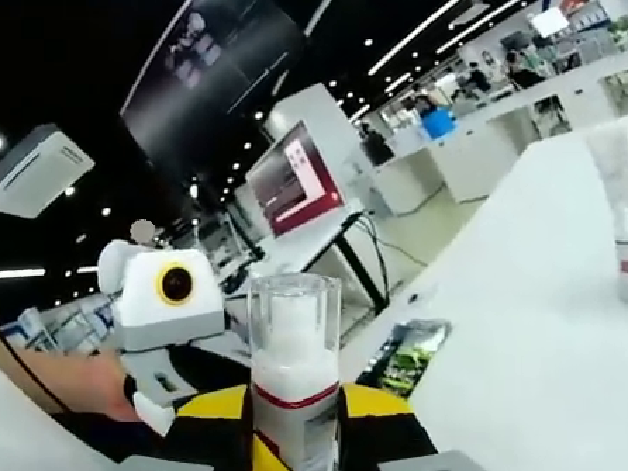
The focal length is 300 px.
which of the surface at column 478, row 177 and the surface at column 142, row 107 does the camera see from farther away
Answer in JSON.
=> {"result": "surface at column 478, row 177"}
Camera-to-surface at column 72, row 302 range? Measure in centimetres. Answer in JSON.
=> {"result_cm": 416}
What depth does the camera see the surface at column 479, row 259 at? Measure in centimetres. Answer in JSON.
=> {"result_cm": 53}
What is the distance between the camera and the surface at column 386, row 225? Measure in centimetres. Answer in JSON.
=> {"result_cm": 396}
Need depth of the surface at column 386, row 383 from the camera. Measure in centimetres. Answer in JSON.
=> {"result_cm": 37}
